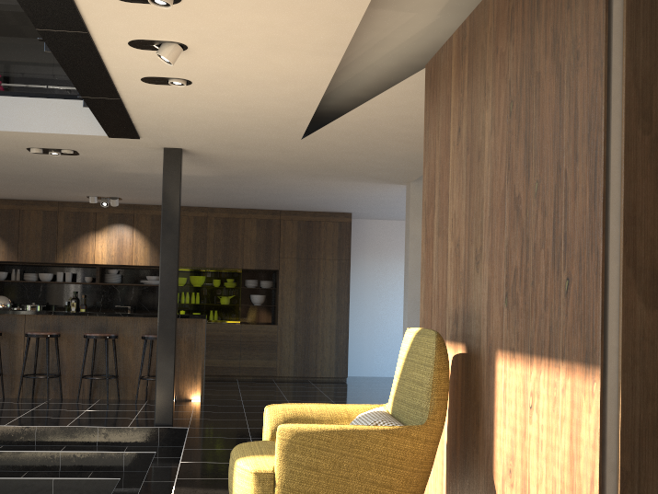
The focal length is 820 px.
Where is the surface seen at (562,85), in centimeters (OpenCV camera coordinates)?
(85, -59, 301)

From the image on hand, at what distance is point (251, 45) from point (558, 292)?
2.59m

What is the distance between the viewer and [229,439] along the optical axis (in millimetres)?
7090

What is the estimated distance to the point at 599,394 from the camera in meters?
2.61

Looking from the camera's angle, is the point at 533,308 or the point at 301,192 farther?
the point at 301,192

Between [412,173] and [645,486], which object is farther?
[412,173]

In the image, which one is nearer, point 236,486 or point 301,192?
point 236,486

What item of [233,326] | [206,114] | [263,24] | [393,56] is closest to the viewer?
[263,24]

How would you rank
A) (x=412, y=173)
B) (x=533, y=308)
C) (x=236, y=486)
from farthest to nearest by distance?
(x=412, y=173) → (x=236, y=486) → (x=533, y=308)

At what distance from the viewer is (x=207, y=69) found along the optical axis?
5275 mm

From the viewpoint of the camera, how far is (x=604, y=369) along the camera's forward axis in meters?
2.65

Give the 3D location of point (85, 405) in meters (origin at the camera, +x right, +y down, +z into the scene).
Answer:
(-2.74, 1.78, 9.07)

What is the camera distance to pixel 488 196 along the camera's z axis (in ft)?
12.4

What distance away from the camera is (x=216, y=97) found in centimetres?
600

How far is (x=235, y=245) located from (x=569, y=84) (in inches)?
401

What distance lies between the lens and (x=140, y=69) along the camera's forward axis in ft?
17.4

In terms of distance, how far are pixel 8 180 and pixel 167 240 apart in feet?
12.2

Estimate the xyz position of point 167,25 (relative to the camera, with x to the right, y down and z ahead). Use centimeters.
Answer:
(-87, -120, 445)

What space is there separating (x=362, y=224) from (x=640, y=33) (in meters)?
11.4

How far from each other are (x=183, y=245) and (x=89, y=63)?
25.3 ft

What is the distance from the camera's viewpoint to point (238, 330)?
41.9ft

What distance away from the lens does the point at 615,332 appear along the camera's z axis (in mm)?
2640

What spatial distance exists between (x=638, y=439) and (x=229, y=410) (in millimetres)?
6806
